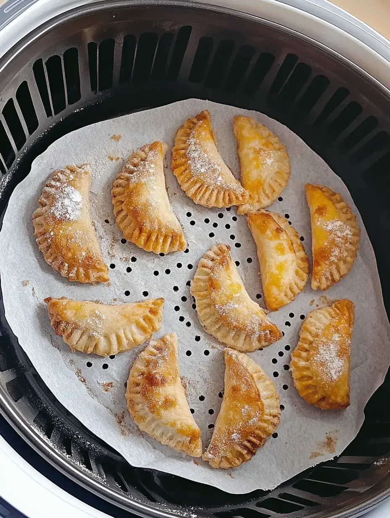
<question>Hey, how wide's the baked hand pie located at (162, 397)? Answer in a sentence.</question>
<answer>A gripper closing on the baked hand pie located at (162, 397) needs an opening of about 4.2 centimetres.</answer>
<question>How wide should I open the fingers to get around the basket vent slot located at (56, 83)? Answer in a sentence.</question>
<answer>A grasp on the basket vent slot located at (56, 83) requires a jaw opening of about 1.1 centimetres.</answer>
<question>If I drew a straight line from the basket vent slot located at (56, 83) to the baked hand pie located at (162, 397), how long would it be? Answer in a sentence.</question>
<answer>The basket vent slot located at (56, 83) and the baked hand pie located at (162, 397) are 25.0 centimetres apart.</answer>
